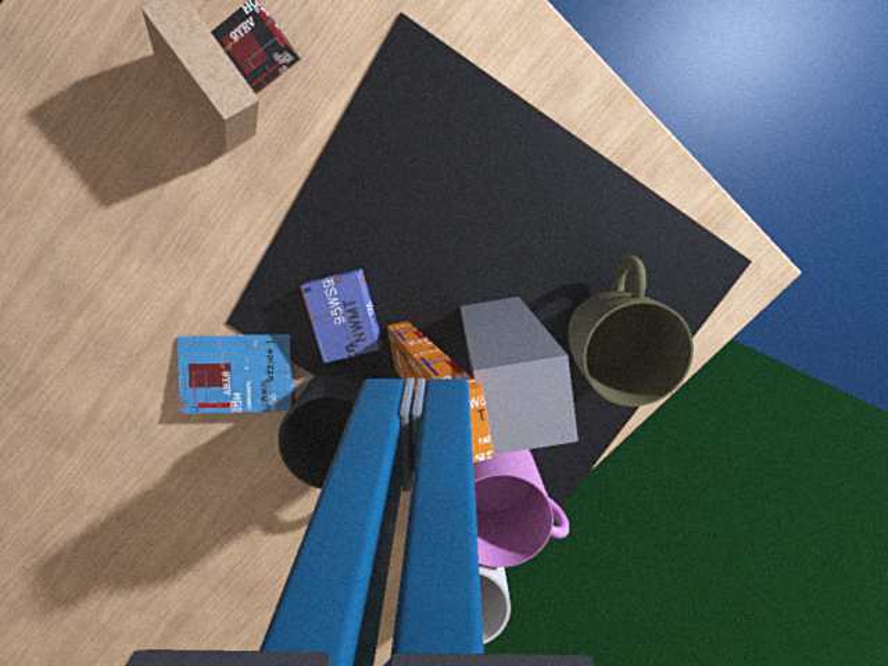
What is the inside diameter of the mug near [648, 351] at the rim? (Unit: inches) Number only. 3.4
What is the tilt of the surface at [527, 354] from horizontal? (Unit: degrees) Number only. 89
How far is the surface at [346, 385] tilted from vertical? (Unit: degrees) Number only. 0
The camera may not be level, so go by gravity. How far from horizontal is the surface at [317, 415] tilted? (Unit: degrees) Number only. 0
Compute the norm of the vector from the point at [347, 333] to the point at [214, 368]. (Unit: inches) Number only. 5.6
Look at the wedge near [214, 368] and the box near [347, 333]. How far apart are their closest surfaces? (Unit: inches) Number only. 1.2
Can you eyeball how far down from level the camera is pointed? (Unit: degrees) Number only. 76
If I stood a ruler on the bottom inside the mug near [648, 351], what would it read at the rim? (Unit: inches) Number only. 3.1
